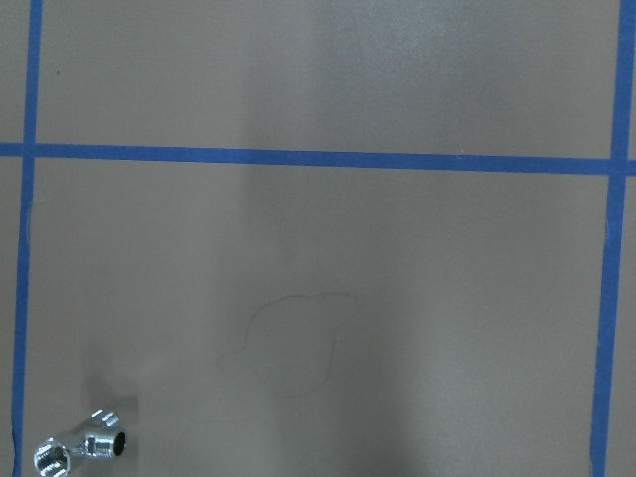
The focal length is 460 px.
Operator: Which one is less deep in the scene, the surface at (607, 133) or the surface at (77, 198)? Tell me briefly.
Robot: The surface at (607, 133) is the nearer one.
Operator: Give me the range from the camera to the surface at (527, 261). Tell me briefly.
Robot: 292mm, roughly.
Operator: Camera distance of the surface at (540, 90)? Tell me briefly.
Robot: Close to 288mm.
